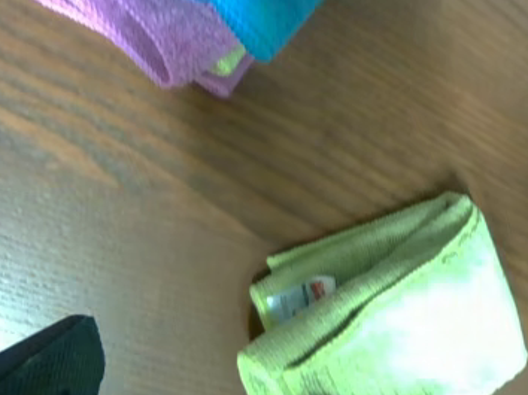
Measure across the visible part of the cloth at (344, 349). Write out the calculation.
Real span: about 15.8 cm
Opposite edges: (244, 386), (507, 290)
Span in the image = sqrt((507 - 244)^2 + (386 - 290)^2) = 280 px
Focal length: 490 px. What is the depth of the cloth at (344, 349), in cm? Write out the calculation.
Depth = focal length * real span / span in the image = 490 * 15.8 / 280 = 27.6 cm
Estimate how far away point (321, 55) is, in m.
0.28
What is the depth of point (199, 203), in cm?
25.7
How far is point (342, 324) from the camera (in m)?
0.24
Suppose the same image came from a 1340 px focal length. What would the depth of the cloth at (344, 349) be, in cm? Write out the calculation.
Depth = focal length * real span / span in the image = 1340 * 15.8 / 280 = 75.6 cm
